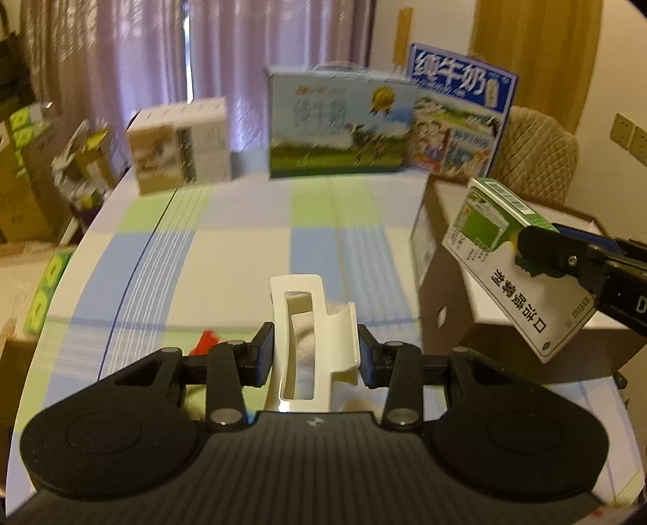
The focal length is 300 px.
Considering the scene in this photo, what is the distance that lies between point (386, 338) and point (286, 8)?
140.8cm

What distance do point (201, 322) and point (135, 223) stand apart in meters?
0.24

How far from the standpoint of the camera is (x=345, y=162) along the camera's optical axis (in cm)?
56.8

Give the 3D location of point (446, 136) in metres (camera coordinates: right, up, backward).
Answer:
(0.277, 0.257, -0.564)

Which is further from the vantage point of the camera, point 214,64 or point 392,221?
point 214,64

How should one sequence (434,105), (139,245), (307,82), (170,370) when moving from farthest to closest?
(434,105) > (307,82) > (139,245) > (170,370)

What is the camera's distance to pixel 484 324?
0.662 feet

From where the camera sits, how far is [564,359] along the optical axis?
0.745 feet

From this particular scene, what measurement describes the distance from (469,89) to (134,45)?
1425 mm

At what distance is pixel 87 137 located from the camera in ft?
2.65

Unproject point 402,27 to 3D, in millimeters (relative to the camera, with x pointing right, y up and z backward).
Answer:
(289, 770, -761)

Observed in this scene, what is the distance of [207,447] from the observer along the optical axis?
0.159ft

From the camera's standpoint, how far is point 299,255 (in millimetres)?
416

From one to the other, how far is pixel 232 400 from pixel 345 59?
1.47 metres

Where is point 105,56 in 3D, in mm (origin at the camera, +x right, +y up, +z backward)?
(-1026, 981, -946)

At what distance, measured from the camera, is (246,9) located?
38.71 inches

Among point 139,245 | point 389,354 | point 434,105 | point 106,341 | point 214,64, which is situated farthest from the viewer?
point 214,64

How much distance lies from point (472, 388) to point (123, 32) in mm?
1669

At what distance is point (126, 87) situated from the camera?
109.8cm

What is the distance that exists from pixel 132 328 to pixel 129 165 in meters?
0.99

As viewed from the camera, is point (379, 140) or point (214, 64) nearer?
point (379, 140)

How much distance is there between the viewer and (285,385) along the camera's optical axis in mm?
129
